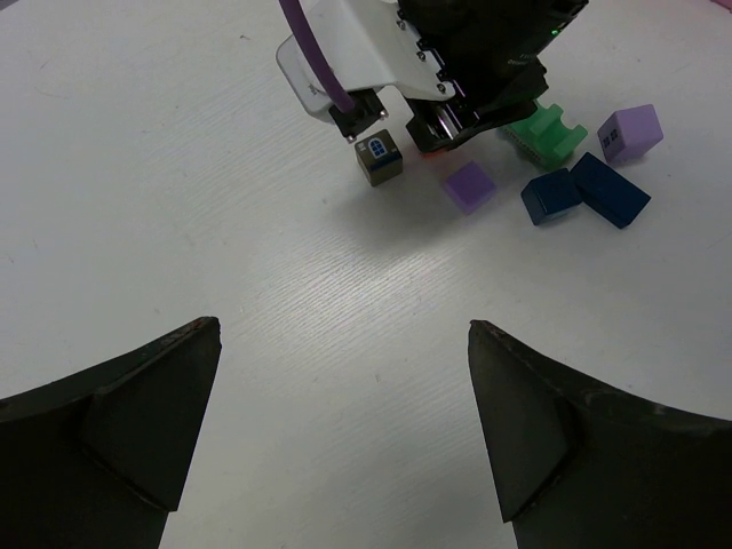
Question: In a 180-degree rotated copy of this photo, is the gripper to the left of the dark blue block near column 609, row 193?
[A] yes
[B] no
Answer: B

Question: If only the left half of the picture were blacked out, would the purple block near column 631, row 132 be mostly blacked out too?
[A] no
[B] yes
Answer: A

